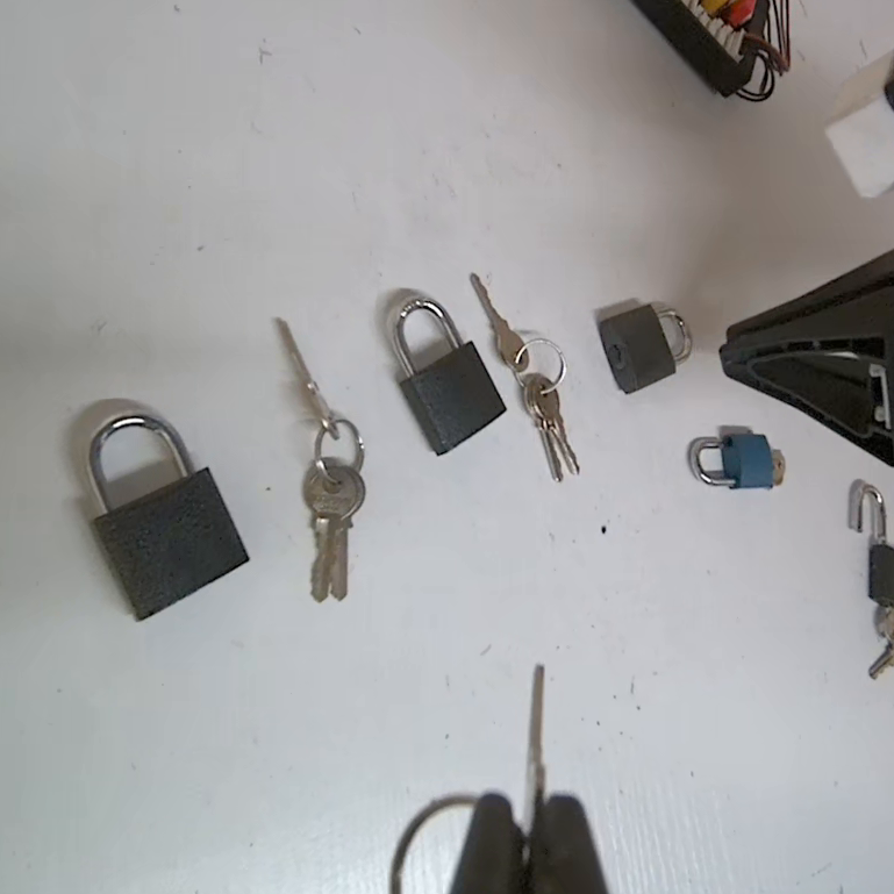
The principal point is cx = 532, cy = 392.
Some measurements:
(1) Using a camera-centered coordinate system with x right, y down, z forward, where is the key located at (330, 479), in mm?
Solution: -66, 24, 251
